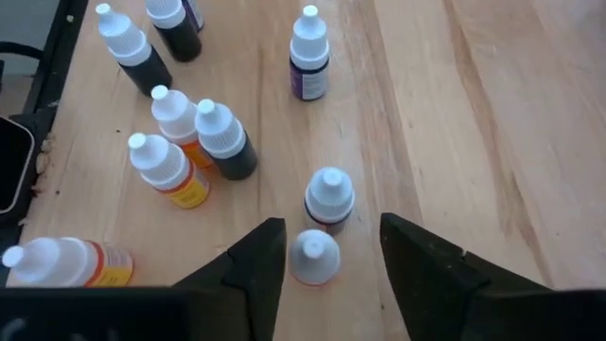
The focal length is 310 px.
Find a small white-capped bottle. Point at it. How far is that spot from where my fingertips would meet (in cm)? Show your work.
Where the fingertips would meet: at (334, 224), depth: about 10.9 cm
Small white-capped bottle: at (169, 171), depth: about 11.5 cm
Forward = object depth - fingertip depth = 11.5 - 10.9 = 0.6 cm
Right of the fingertips: about -6.1 cm
Down from the fingertips: about -1.9 cm
Straight-line distance = sqrt(forward^2 + right^2 + down^2) = sqrt(0.6^2 + (-6.1)^2 + (-1.9)^2) = 6.4 cm
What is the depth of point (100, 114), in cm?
16.6
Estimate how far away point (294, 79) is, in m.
0.15
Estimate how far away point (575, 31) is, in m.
0.17
